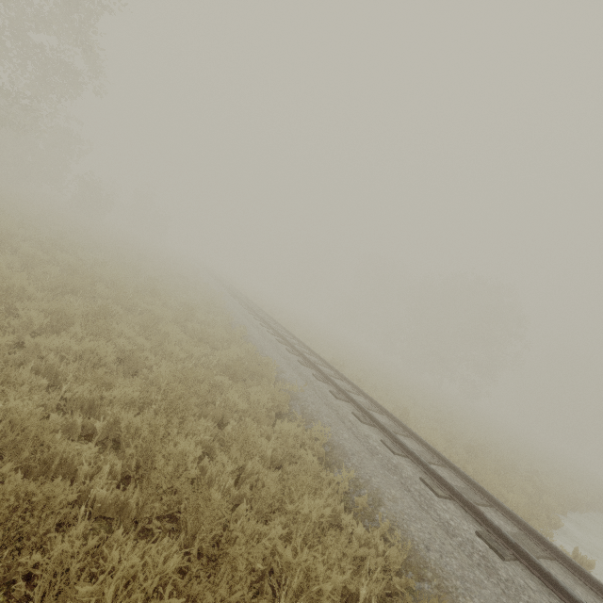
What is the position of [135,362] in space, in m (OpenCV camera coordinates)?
(-3.19, 1.17, 5.79)

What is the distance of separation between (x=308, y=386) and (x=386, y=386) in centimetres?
1046

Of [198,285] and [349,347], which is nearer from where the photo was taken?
[198,285]

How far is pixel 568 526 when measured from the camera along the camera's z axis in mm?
11195

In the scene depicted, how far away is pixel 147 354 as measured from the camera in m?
6.20

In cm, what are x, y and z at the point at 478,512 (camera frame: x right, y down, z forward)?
(320, 381, 546)

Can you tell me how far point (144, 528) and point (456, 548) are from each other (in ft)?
14.7

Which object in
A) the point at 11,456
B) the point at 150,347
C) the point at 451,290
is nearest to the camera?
the point at 11,456

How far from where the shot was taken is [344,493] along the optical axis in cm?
516

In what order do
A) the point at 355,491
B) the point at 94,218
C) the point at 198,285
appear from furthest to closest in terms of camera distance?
the point at 94,218 > the point at 198,285 > the point at 355,491

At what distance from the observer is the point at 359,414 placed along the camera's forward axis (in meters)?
8.34

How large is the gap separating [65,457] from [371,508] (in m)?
4.31

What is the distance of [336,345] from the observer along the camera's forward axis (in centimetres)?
2925

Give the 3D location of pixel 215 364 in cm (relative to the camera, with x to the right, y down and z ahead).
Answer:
(-227, 165, 794)

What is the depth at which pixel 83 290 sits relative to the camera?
7.75 meters

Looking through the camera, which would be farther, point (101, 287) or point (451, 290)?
point (451, 290)

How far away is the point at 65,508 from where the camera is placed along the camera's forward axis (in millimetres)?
2744

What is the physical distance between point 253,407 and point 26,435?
4.09m

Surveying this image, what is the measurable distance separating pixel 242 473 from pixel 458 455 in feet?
34.7

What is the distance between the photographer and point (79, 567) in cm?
233

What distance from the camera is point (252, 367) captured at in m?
8.27

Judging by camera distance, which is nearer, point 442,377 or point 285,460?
point 285,460
